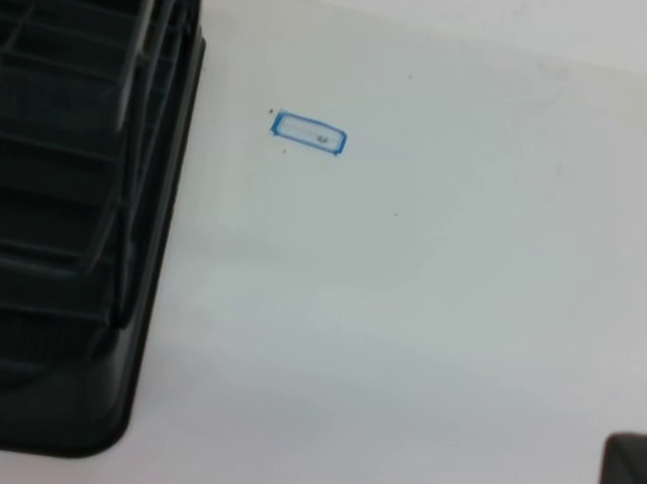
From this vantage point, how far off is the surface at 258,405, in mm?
273 millimeters.
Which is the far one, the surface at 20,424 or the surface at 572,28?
The surface at 572,28.
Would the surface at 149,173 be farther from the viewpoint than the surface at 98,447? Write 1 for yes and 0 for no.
1
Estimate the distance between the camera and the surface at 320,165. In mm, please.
404 millimeters.
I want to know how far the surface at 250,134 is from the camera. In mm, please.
410 millimeters.
